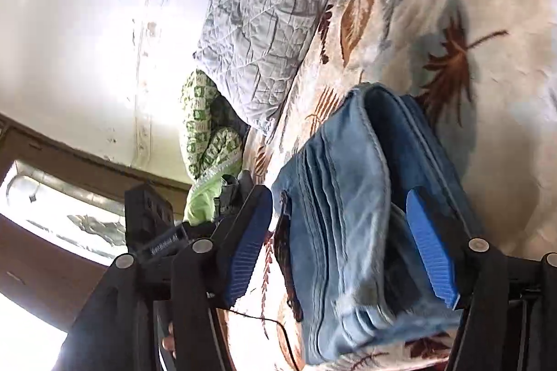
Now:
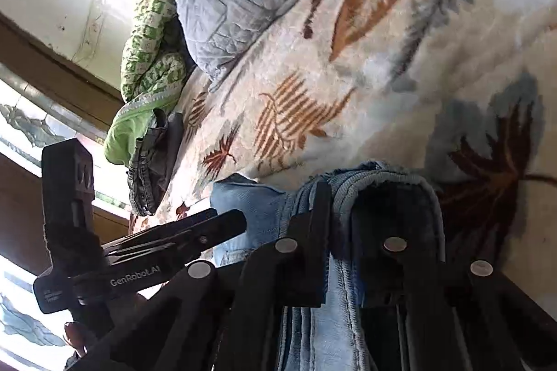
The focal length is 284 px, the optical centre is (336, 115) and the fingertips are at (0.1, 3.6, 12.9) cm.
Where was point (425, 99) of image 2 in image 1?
[397, 47]
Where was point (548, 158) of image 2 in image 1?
[476, 28]
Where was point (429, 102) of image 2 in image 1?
[400, 47]
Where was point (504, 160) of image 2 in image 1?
[454, 48]
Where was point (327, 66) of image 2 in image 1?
[344, 71]
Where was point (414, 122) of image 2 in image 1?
[396, 61]
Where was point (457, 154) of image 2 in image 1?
[428, 65]
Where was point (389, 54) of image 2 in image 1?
[377, 39]
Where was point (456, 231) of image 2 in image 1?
[442, 103]
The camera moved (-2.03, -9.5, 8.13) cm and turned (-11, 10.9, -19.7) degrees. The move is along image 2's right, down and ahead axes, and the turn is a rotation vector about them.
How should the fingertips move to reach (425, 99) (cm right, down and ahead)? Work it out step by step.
Match in image 1: (397, 47)
Lens distortion: small
With the camera's turn undone = (397, 47) rotated by (11, -10.9, 19.7) degrees = (374, 7)
Parallax in y = 7 − 99 = -92 px
Pixels from centre = 7 − 115 = -108 px
Depth = (focal length × move down − pixels from centre × move ahead) ÷ parallax = (284 × (-9.5) − (-108) × 8.13) ÷ (-92) = (-2698 − (-878.04)) ÷ (-92) = -1819.96 ÷ (-92) = 19.8 cm
Right of the camera ≈ 6.5 cm
Down from the camera ≈ -1.1 cm
From the fingertips = (right, down, depth) − fingertips = (6.5, -1.1, 19.8) − (0.1, 3.6, 12.9) = (6.4, -4.7, 6.9) cm
Would the fingertips close on that exact spot? no
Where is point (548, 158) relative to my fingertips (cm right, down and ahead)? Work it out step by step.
Match in image 1: (476, 28)
Lens distortion: too large to triangulate
Estimated depth ≈ 12.4 cm
Right of the camera ≈ 11.8 cm
Down from the camera ≈ 2.4 cm
From the fingertips = (right, down, depth) − fingertips = (11.8, 2.4, 12.4) − (0.1, 3.6, 12.9) = (11.7, -1.2, -0.5) cm
Would the fingertips close on that exact spot? no
